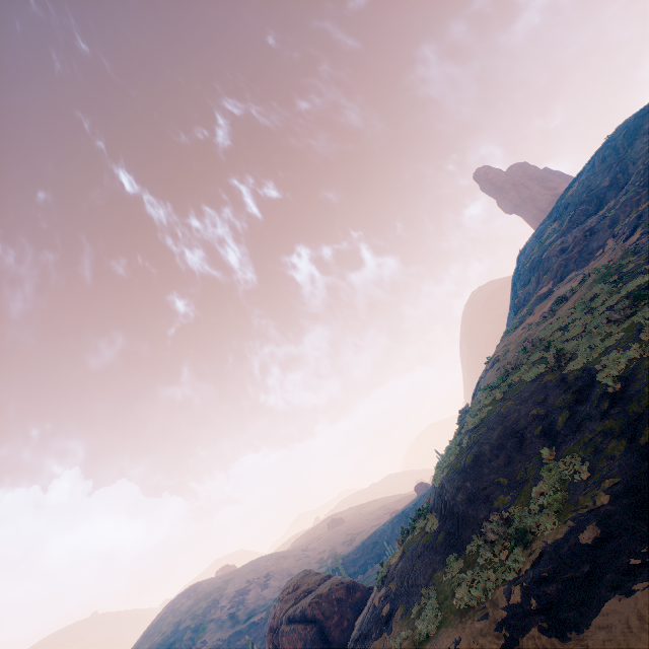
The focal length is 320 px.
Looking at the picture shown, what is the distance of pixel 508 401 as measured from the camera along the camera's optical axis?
1548 centimetres

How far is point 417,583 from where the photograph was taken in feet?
42.2

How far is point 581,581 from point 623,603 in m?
0.87

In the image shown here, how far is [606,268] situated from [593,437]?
1777cm

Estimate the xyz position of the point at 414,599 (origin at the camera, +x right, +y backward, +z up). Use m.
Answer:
(3.45, -12.46, -10.57)

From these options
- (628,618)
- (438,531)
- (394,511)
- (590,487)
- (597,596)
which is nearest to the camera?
(628,618)

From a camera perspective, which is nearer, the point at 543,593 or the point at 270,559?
the point at 543,593

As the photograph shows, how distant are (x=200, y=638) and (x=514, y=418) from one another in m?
74.0

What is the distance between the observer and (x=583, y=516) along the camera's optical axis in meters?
8.45

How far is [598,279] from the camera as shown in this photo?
20.3 meters

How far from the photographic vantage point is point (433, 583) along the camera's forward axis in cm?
1207

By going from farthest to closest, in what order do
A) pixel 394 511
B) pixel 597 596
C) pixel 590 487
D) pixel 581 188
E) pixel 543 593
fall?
pixel 394 511 > pixel 581 188 > pixel 590 487 > pixel 543 593 > pixel 597 596

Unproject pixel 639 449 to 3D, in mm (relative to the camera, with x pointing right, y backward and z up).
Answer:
(8346, -8602, -3320)

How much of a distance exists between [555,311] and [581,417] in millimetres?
17454

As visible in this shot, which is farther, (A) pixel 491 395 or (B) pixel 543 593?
(A) pixel 491 395

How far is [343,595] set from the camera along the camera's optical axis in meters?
18.5

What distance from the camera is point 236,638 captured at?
5359 cm

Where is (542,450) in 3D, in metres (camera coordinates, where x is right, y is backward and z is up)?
(7.50, -11.20, -4.36)

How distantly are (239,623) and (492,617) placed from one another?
68876 mm

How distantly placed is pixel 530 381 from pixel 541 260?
31427 mm

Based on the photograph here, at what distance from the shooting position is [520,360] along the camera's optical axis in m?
18.2

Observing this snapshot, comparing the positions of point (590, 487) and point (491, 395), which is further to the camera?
point (491, 395)

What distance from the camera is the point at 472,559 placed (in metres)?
11.0
